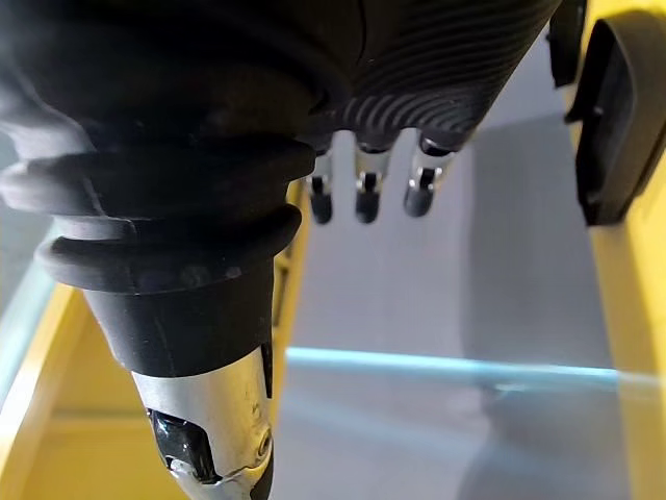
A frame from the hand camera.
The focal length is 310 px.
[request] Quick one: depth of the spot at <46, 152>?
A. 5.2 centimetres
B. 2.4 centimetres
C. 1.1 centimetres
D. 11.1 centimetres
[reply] A
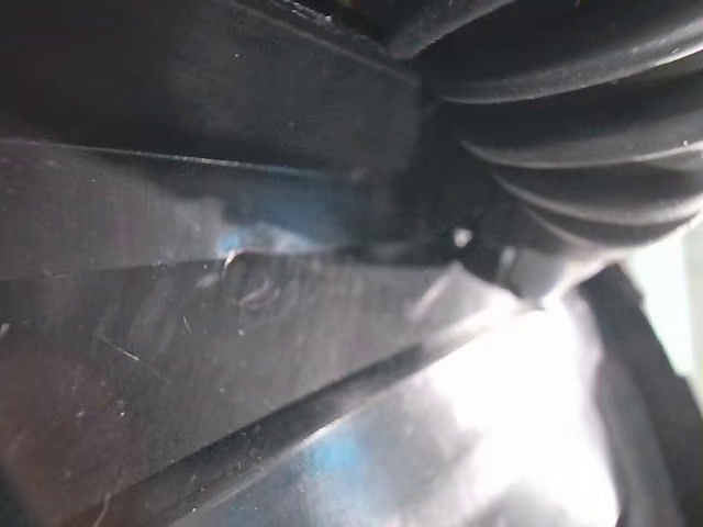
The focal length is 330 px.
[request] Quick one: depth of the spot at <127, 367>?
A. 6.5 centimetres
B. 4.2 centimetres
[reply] A
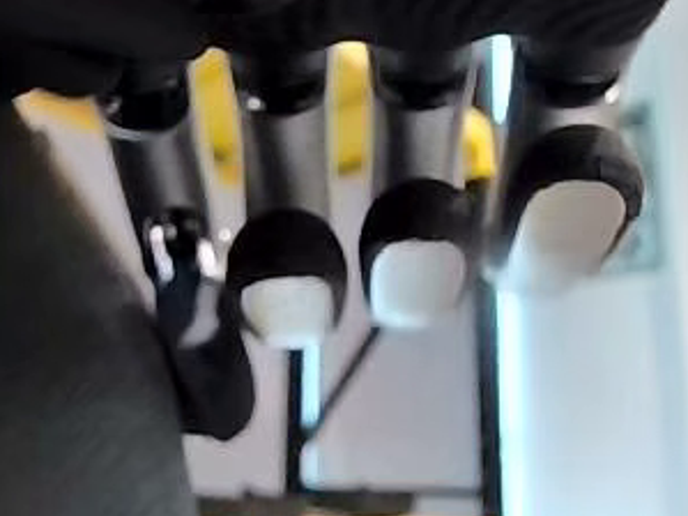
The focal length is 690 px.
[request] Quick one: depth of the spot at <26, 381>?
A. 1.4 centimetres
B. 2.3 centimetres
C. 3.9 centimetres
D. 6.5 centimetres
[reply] D
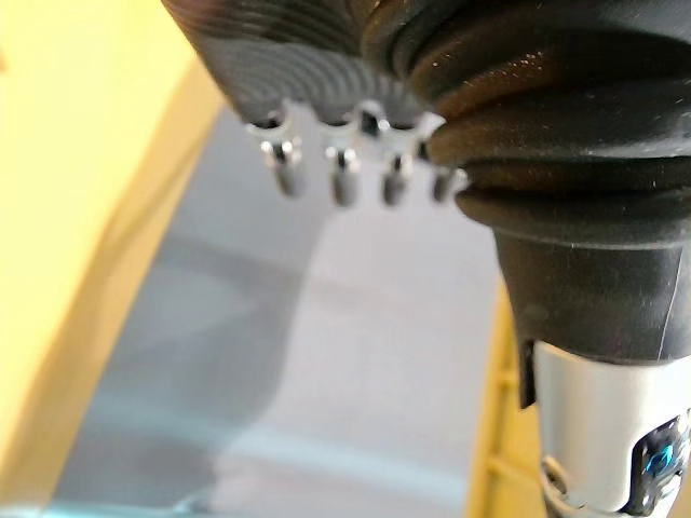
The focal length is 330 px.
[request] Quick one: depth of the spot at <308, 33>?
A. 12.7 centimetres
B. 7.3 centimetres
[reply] B
